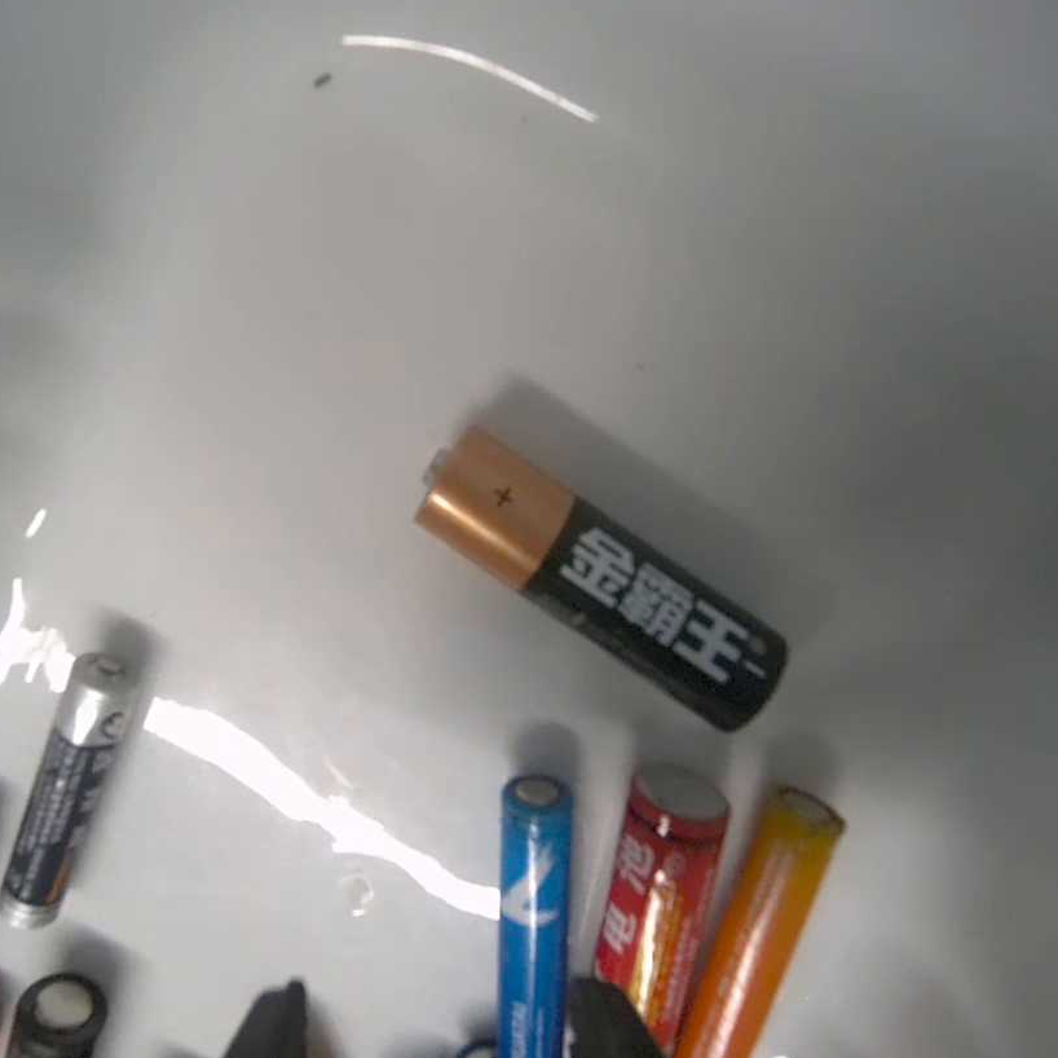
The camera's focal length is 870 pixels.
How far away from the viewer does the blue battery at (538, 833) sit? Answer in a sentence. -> Measured from the camera, the blue battery at (538, 833) is 123 millimeters away.
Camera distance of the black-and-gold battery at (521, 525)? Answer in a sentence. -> The z-distance from the camera to the black-and-gold battery at (521, 525) is 106 millimeters.
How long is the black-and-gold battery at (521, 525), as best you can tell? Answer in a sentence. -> The longest visible dimension of the black-and-gold battery at (521, 525) is 50 millimeters.
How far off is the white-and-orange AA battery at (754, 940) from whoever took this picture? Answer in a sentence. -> From the viewpoint of this photo, the white-and-orange AA battery at (754, 940) is 122 millimeters away.
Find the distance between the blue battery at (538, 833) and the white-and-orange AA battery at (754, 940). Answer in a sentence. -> Taking depth into account, the blue battery at (538, 833) and the white-and-orange AA battery at (754, 940) are 33 millimeters apart.
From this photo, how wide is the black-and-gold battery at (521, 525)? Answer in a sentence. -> The span of the black-and-gold battery at (521, 525) from edge to edge is 13 millimeters.
